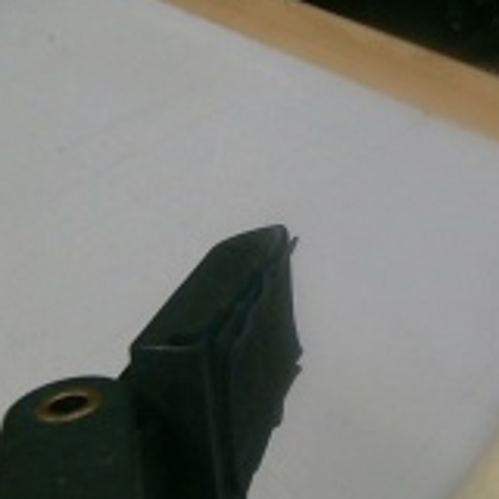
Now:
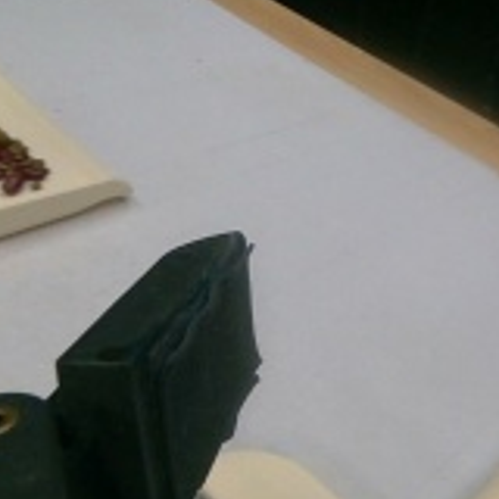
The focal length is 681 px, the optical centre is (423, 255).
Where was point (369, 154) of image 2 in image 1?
[261, 118]
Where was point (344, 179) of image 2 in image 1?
[228, 156]
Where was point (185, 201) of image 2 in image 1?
[18, 225]
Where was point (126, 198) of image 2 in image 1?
out of view
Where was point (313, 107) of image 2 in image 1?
[192, 71]
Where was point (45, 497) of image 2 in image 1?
on the gripper
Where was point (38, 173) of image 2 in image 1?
out of view
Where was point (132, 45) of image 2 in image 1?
out of view
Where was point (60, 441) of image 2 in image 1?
on the gripper
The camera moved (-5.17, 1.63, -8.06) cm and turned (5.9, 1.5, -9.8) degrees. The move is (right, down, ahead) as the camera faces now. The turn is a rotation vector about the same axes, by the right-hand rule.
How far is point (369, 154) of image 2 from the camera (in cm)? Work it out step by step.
Same point in image 1: (261, 118)
Lens distortion: small
Corrected for the turn = (261, 118) rotated by (-5.9, -1.5, 9.8) degrees = (265, 162)
Parallax in x = 265 - 369 = -104 px
Pixels from centre = 265 - 423 = -158 px
Depth = (focal length * move right - pixels from centre * move ahead) / parallax = (681 * (-5.17) - (-158) * (-8.06)) / (-104) = (-3520.77 - 1273.48) / (-104) = -4794.25 / (-104) = 46.1 cm
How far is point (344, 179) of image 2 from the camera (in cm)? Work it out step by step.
Same point in image 1: (228, 156)
Lens distortion: small
Corrected for the turn = (228, 156) rotated by (-5.9, -1.5, 9.8) degrees = (225, 193)
Parallax in x = 225 - 344 = -119 px
Pixels from centre = 225 - 423 = -198 px
Depth = (focal length * move right - pixels from centre * move ahead) / parallax = (681 * (-5.17) - (-198) * (-8.06)) / (-119) = (-3520.77 - 1595.88) / (-119) = -5116.65 / (-119) = 43.0 cm
